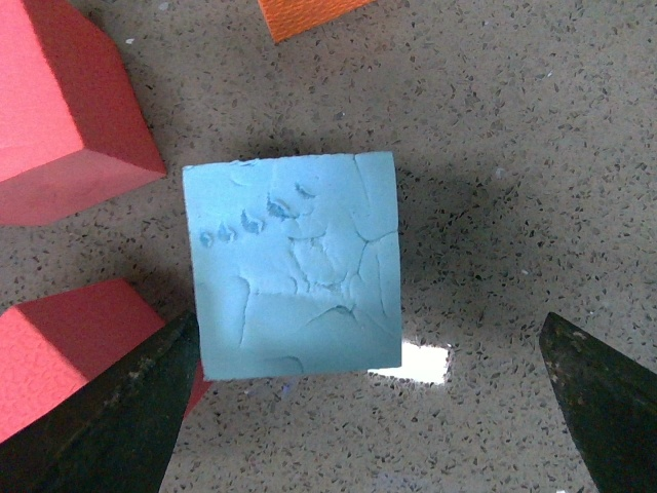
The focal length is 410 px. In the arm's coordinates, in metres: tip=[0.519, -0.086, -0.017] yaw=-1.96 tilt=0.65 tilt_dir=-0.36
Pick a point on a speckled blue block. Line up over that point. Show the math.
Speckled blue block: at (293, 235)
Where the gripper would land: (366, 325)
Error right in the picture ≈ -0.020 m
Error up in the picture ≈ 0.023 m
Picture right, in the arm's axes = (cos(yaw), sin(yaw)) = (cos(-1.96), sin(-1.96)) = (-0.379, -0.925)
Picture up, in the arm's axes = (-sin(yaw), cos(yaw)) = (0.925, -0.379)
Move = error right × picture right + error up × picture up = -0.020 × (-0.379, -0.925) + 0.023 × (0.925, -0.379) = (0.029, 0.010) m
Target = tip + move = (0.519, -0.086) + (0.029, 0.010) = (0.548, -0.076) m
Distance to move = √(0.029² + 0.010²) = 0.031 m
Lined up already (within 0.02 m)? 0.031 ≥ 0.02, so no
